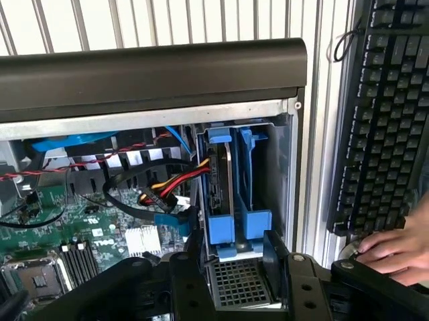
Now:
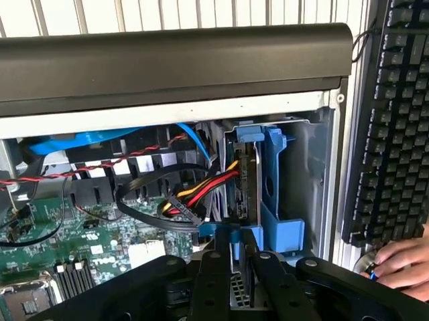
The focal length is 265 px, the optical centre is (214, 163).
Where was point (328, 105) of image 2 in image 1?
[286, 111]
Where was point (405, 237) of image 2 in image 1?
[387, 227]
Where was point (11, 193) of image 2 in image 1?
[16, 184]
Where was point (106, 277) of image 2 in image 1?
[106, 257]
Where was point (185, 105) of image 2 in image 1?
[159, 112]
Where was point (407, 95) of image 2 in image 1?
[389, 94]
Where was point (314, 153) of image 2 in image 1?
[283, 151]
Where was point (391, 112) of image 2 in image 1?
[373, 109]
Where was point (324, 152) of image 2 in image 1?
[288, 152]
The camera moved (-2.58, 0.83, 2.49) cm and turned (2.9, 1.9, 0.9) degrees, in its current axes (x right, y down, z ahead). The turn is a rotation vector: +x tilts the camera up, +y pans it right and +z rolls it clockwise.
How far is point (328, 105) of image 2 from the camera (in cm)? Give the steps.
Match in image 1: (286, 111)
Lens distortion: small
Without the rotation = (286, 111) rotated by (-2.9, -1.9, -0.9) degrees = (275, 124)
Parallax in x = 275 - 328 = -53 px
Pixels from centre = 275 - 214 = 61 px
Depth = (focal length × move right - pixels from centre × move ahead) / parallax = (265 × (-2.58) - 61 × 2.49) / (-53) = (-683.7 - 151.89) / (-53) = -835.59 / (-53) = 15.8 cm
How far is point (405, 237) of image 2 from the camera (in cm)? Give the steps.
Match in image 1: (387, 227)
Lens distortion: small
Without the rotation = (387, 227) rotated by (-2.9, -1.9, -0.9) degrees = (378, 237)
Parallax in x = 378 - 405 = -27 px
Pixels from centre = 378 - 214 = 164 px
Depth = (focal length × move right - pixels from centre × move ahead) / parallax = (265 × (-2.58) - 164 × 2.49) / (-27) = (-683.7 - 408.36) / (-27) = -1092.06 / (-27) = 40.4 cm
